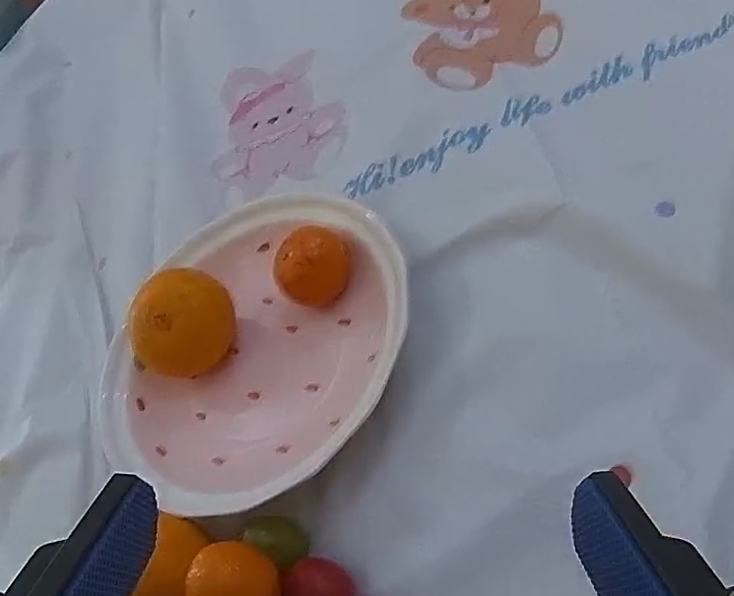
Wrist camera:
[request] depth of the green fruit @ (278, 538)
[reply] 0.254m
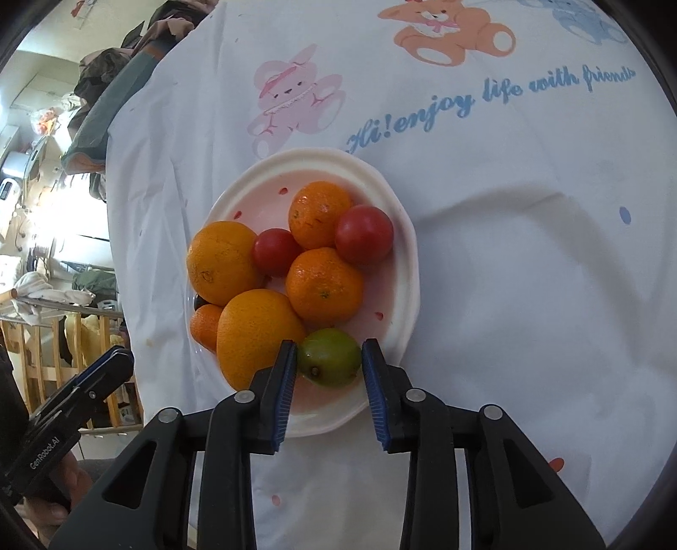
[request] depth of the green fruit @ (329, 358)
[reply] 0.111m
